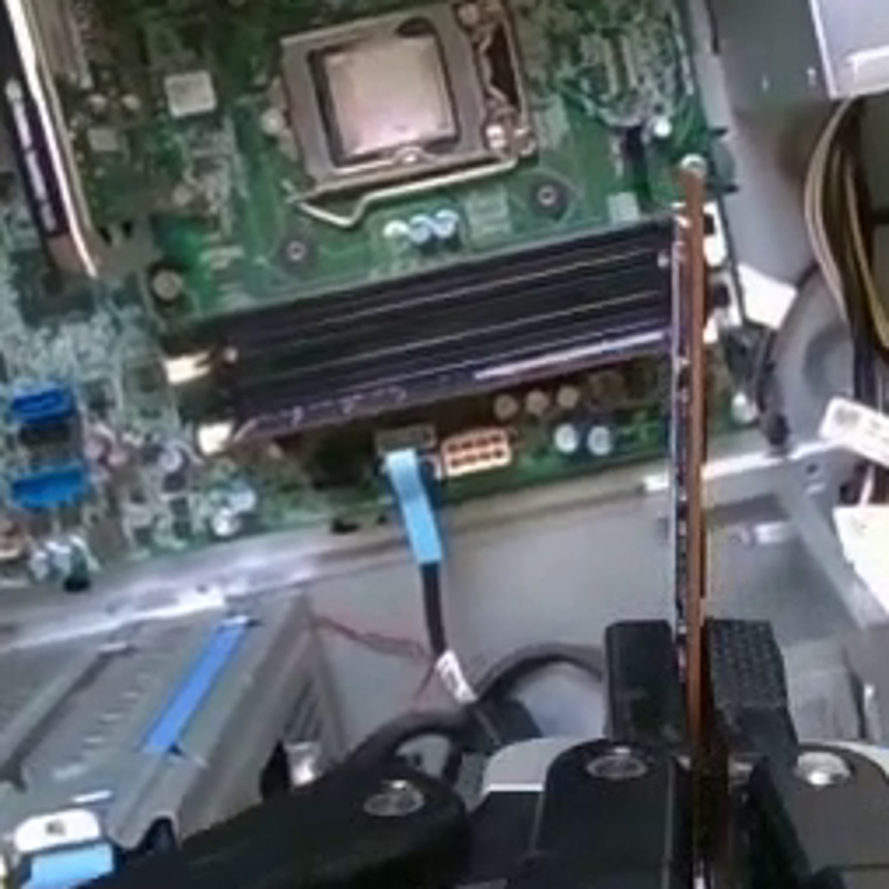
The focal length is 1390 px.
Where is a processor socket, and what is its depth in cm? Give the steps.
Location: (400, 96)
Endpoints: (293, 118), (519, 69)
Size in the image = sqrt((519 - 293)^2 + (118 - 69)^2) = 231 px
Real size: about 6.6 cm
Depth = focal length * real size / size in the image = 1390 * 6.6 / 231 = 39.7 cm
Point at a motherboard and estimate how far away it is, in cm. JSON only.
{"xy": [260, 50], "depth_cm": 40.1}
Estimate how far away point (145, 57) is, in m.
0.401
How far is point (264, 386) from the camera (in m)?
0.399
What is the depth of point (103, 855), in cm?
27.1
